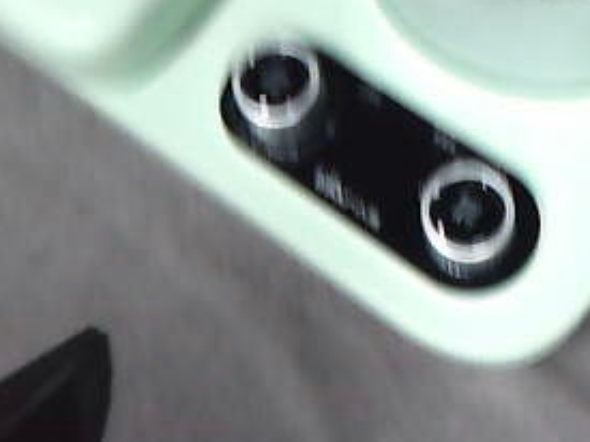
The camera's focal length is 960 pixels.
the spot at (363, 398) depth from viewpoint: 15.3 inches
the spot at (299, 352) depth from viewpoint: 15.7 inches
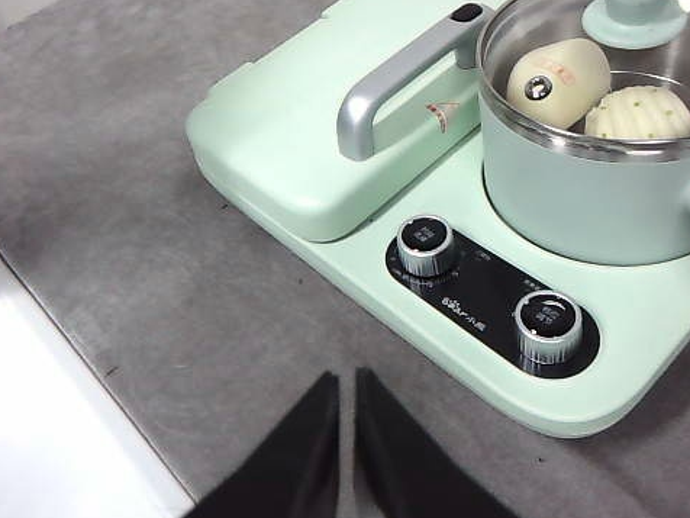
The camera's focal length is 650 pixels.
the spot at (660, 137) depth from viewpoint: 12.9 inches
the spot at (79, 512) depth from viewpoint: 15.4 inches
